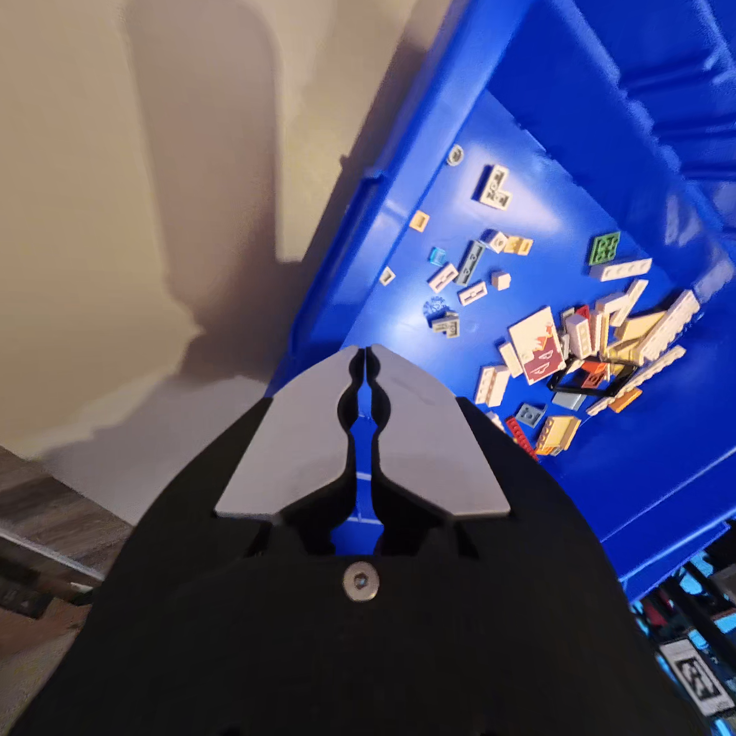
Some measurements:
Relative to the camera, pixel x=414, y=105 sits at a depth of 9.4 centimetres.
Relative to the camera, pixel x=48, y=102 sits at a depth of 10.9 centimetres.
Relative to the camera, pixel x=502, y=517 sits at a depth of 6.3 centimetres.
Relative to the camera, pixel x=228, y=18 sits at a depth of 10.7 centimetres.
